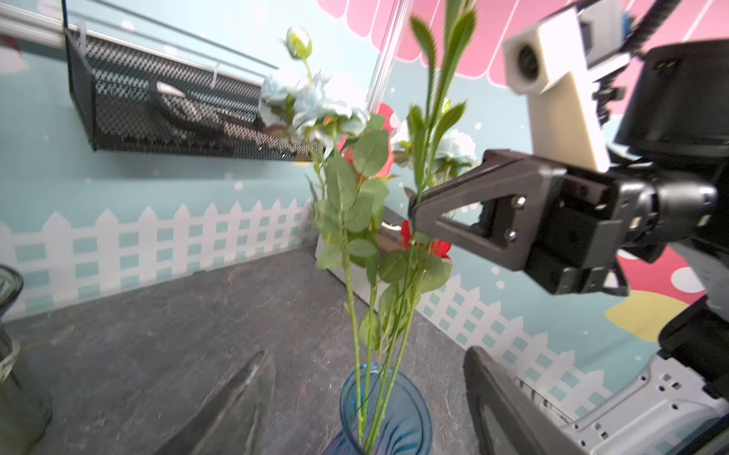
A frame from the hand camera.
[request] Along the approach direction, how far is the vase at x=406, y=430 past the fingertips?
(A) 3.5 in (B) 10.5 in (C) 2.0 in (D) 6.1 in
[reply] (A) 3.5 in
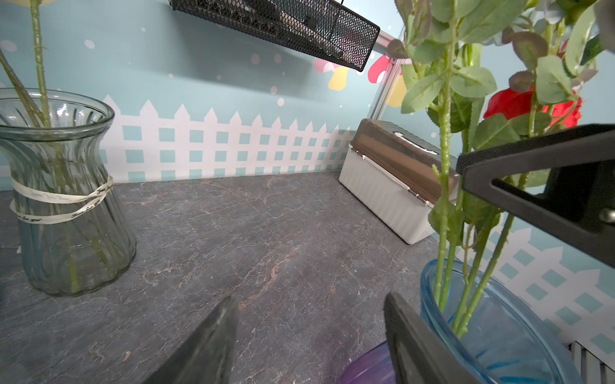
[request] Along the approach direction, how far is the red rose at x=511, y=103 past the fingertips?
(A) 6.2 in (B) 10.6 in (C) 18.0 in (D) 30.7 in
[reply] (A) 6.2 in
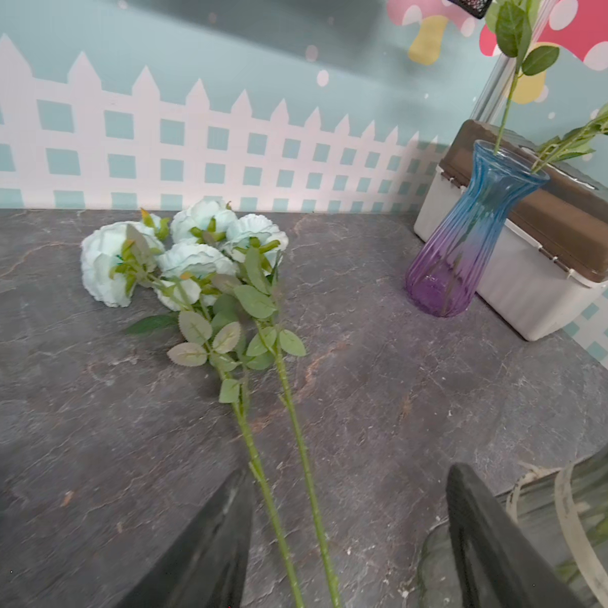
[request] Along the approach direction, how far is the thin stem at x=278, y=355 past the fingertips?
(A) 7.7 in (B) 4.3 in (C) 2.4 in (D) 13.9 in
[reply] (A) 7.7 in
